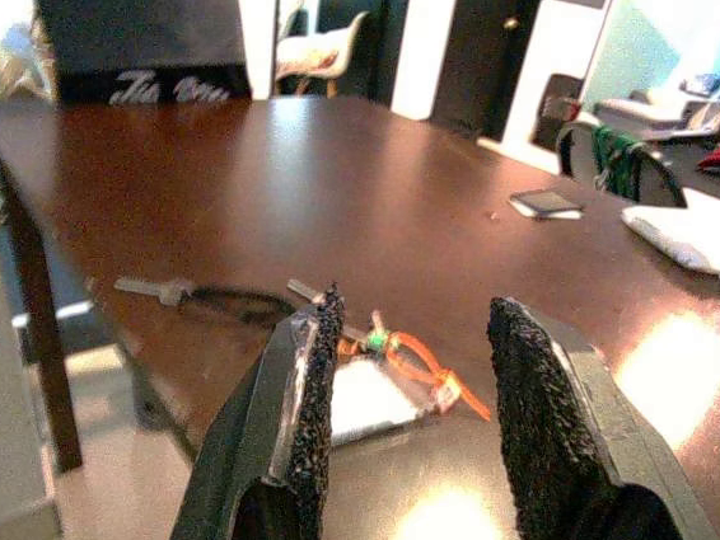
please estimate depth for the white card at (368, 404)
Report lengths in centimeters.
=> Approx. 29.6 centimetres
i need the depth for the keys at (174, 292)
Report lengths in centimeters.
=> Approx. 36.8 centimetres
When you look at this picture and think about how far things are from the camera, which would you say is nearer, pixel (186, 103) or pixel (523, 369)?
=> Pixel (523, 369)
